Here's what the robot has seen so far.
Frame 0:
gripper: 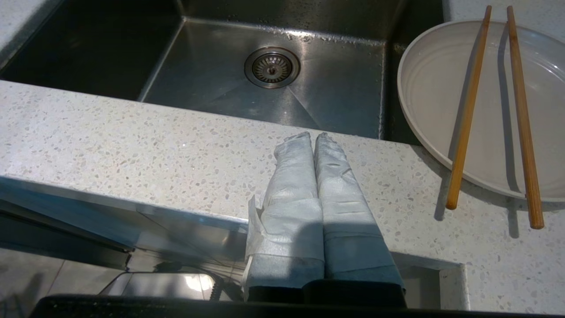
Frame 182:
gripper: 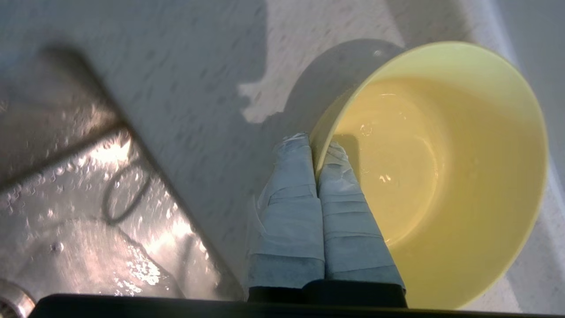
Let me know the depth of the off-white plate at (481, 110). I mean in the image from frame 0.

Approximately 266 mm.

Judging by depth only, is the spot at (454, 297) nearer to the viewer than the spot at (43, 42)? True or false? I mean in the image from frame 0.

True.

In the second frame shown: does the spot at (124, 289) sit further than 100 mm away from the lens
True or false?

True.

